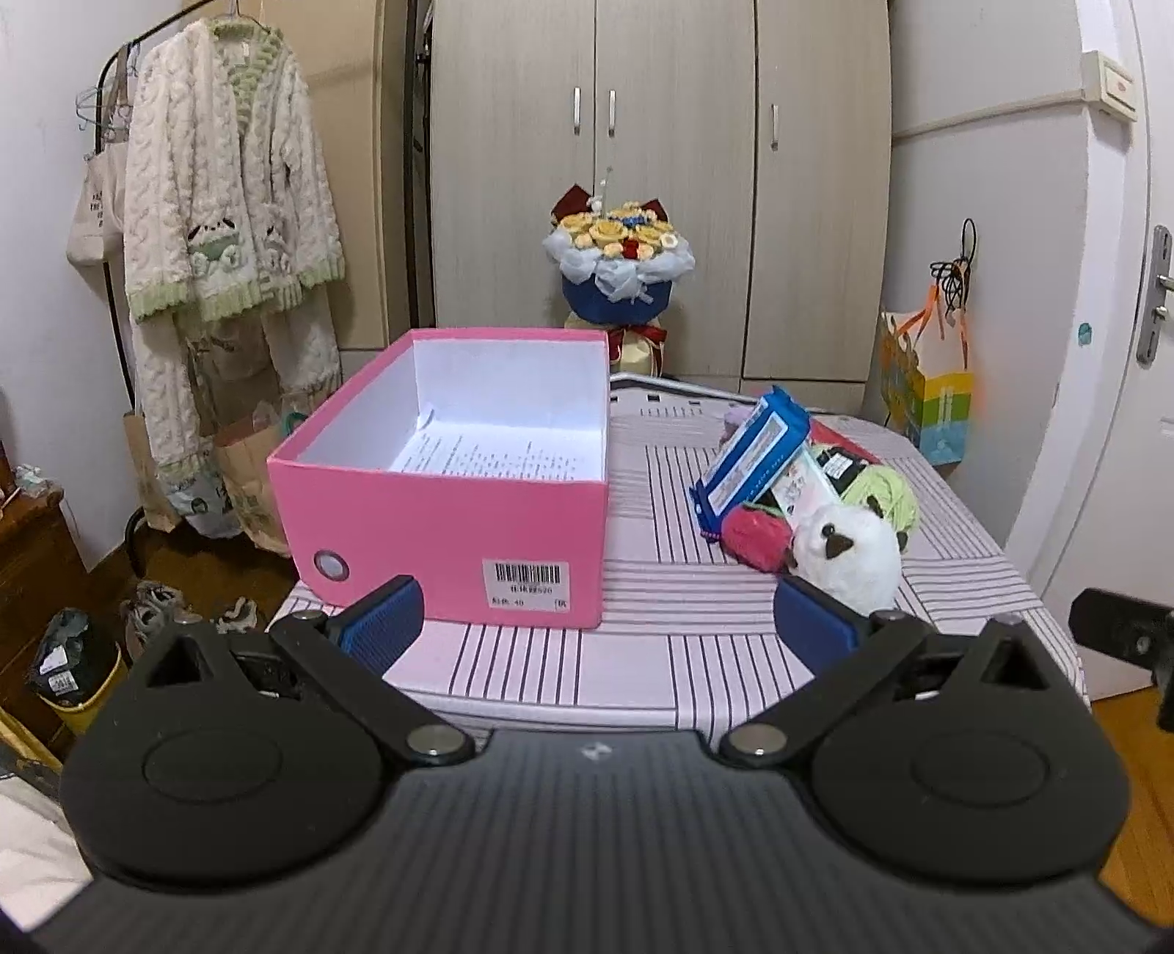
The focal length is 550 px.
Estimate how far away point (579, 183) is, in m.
1.054
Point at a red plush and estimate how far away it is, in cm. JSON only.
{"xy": [751, 534], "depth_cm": 38.2}
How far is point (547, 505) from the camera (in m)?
0.286
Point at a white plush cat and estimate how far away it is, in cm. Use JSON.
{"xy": [850, 559], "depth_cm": 31.8}
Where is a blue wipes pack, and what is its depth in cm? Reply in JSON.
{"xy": [755, 447], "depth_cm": 42.2}
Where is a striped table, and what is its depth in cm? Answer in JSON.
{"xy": [646, 660], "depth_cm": 30.9}
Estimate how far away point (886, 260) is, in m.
1.160
